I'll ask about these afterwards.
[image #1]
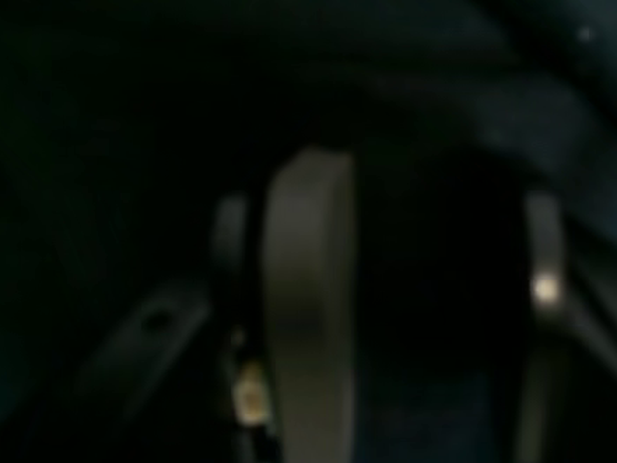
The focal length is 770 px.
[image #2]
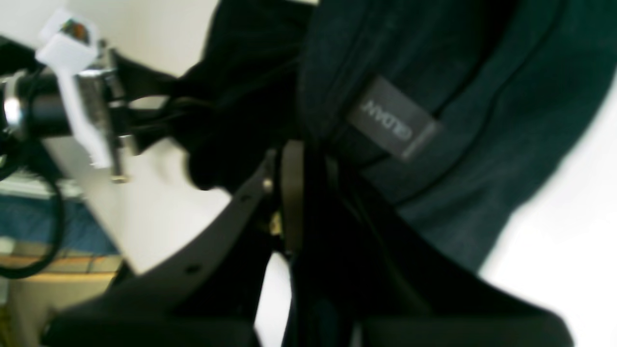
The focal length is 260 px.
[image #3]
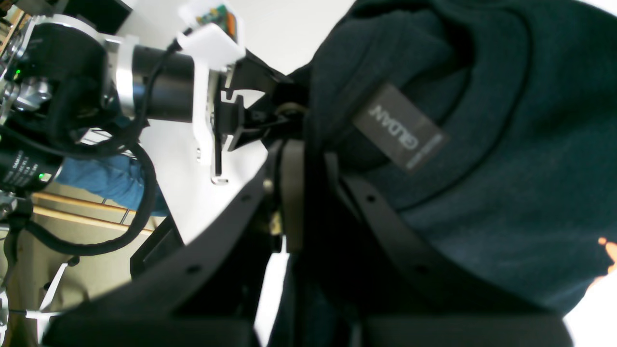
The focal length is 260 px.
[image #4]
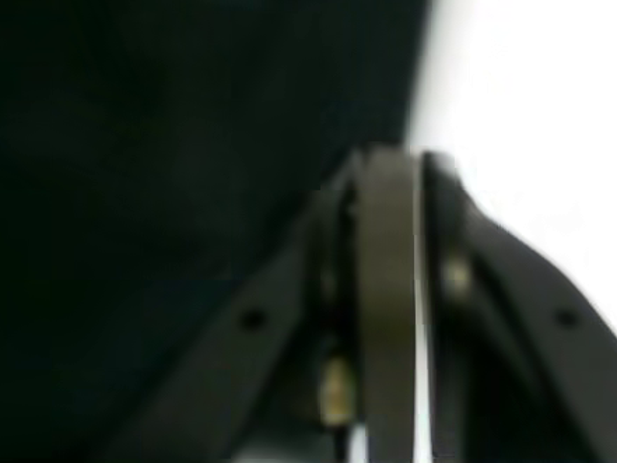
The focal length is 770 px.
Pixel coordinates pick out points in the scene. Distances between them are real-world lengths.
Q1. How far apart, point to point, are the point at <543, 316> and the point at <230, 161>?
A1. ~14.1cm

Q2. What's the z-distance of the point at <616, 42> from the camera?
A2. ~20.3cm

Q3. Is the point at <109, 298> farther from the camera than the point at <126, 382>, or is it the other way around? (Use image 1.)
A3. The point at <109, 298>

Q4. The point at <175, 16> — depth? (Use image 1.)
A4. ~11.4cm

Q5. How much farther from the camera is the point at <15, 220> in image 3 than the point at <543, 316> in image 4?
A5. 12.6cm

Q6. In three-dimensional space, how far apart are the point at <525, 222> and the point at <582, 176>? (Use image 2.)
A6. ~4.9cm

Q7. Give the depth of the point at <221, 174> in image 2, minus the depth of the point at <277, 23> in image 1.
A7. 15.5cm

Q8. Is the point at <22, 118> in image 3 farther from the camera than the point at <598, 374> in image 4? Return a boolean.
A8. True

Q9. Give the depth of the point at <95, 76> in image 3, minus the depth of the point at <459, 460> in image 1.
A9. 6.1cm

